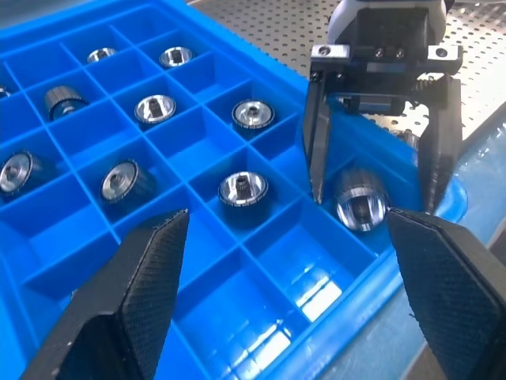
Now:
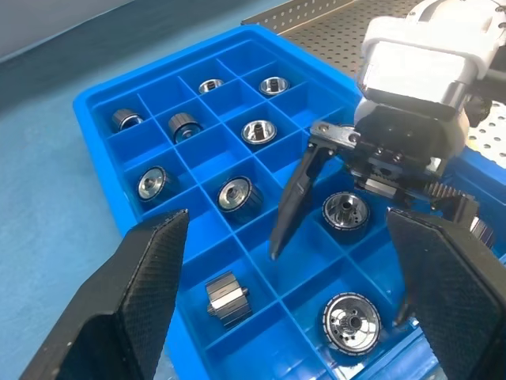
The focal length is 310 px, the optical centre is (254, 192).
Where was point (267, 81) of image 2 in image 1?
[169, 52]
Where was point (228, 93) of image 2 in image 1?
[121, 64]
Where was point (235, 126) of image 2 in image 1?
[128, 102]
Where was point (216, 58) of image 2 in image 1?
[109, 24]
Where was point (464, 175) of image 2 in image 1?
[369, 151]
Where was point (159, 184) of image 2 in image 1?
[24, 172]
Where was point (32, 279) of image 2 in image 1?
out of view
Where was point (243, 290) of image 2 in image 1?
hidden
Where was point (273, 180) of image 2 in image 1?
[165, 162]
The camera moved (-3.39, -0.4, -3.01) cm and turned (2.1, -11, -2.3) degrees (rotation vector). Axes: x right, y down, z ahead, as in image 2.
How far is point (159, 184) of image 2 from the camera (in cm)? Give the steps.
In image 1: (24, 172)
Lens distortion: too large to triangulate
Depth by eye ≈ 27.2 cm
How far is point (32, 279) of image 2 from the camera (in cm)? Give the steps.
In image 1: out of view, so can't triangulate
Depth by eye ≈ 26.0 cm
